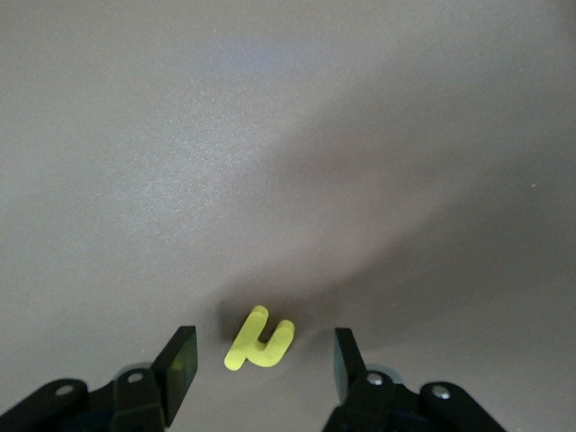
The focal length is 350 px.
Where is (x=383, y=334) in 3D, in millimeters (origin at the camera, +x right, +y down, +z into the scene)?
(44, 55, 164)

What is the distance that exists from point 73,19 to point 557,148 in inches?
8.48

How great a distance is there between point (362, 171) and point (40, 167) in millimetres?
154

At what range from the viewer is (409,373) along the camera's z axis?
16.6 centimetres

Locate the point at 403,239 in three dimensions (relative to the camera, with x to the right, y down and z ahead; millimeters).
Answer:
(51, 10, 155)

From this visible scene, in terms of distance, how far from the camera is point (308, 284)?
0.537 feet

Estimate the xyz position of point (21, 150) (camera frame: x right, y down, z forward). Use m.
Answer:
(-0.131, -0.032, 0.167)

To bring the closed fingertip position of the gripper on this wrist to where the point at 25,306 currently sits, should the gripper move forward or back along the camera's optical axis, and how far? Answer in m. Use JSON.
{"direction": "forward", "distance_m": 0.019}

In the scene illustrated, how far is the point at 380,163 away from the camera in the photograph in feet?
0.493

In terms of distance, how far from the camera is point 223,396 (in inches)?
7.06

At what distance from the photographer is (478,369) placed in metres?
0.162

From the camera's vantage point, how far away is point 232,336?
0.566ft

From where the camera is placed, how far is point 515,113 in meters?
0.141

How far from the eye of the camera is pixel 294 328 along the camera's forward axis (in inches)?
6.62

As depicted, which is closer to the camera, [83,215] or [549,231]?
[549,231]

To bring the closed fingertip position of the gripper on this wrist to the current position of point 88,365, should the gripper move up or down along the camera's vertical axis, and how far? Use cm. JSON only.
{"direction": "down", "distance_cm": 2.0}

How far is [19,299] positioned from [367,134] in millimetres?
196

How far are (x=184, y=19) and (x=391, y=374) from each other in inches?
7.31

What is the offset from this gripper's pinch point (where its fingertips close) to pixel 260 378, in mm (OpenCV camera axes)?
(-4, 22, 11)

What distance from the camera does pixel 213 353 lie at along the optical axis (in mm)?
175

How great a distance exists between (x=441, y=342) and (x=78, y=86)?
0.675ft

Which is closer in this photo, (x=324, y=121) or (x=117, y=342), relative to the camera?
(x=324, y=121)

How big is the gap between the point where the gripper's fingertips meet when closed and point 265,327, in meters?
0.009

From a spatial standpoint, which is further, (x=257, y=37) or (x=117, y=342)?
(x=117, y=342)

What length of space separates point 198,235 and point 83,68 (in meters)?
0.092
